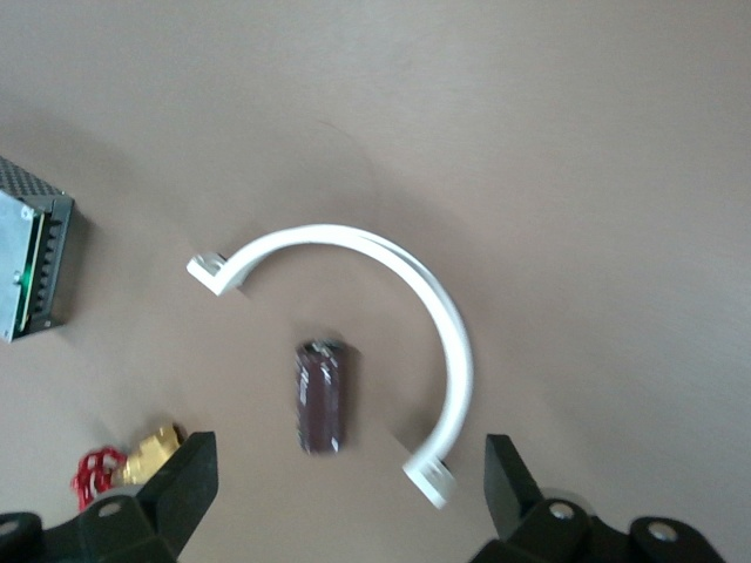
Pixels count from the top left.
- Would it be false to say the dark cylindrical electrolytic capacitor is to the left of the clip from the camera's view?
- no
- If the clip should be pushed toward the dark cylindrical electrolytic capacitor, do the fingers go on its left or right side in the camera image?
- right
